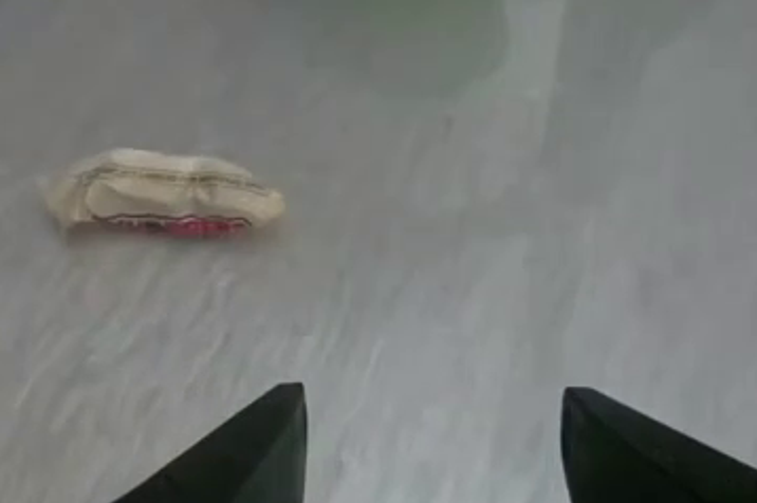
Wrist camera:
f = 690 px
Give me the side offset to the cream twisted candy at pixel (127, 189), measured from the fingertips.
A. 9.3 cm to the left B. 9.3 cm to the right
A
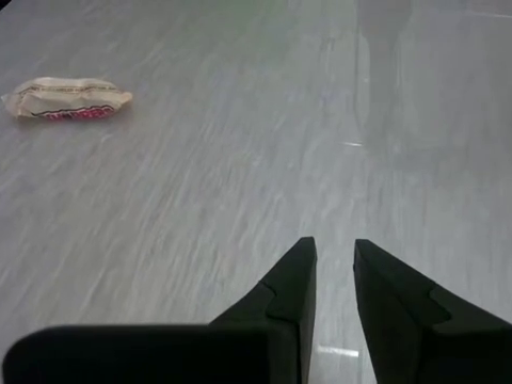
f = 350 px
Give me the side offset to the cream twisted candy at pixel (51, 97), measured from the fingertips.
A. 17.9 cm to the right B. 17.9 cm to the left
B
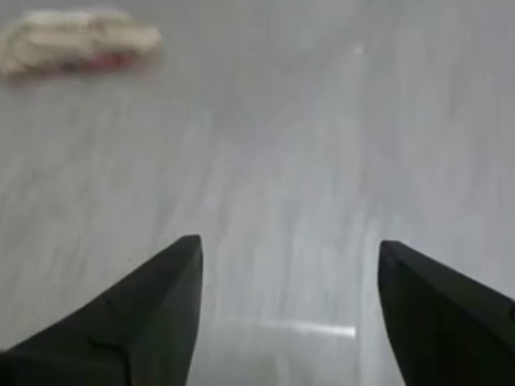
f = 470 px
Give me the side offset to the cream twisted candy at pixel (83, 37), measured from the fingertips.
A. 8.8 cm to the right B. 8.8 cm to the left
B
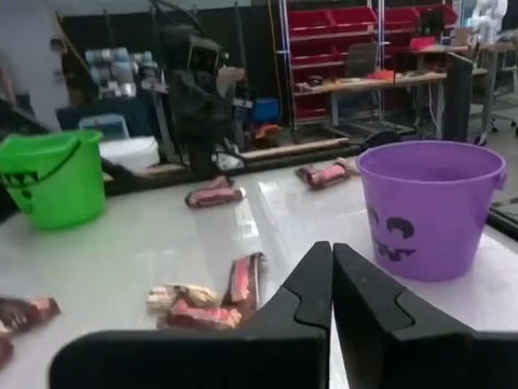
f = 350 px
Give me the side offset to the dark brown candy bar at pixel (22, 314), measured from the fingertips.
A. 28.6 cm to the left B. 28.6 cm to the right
A
